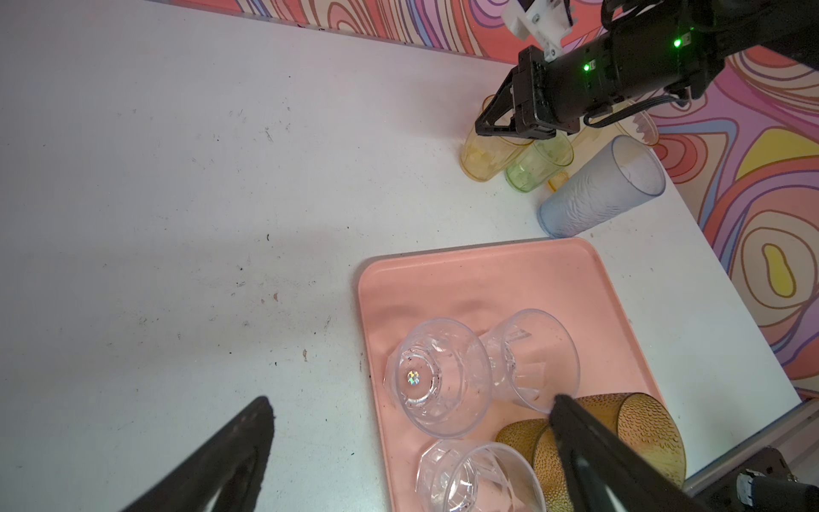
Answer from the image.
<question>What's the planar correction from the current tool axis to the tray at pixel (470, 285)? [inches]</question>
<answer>3.0 inches right, 4.5 inches down</answer>
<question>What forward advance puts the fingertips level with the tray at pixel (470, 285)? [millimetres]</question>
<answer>around 248 millimetres</answer>
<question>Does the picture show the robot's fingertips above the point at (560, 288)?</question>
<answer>no</answer>
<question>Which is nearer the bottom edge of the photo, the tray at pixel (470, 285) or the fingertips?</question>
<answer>the fingertips</answer>
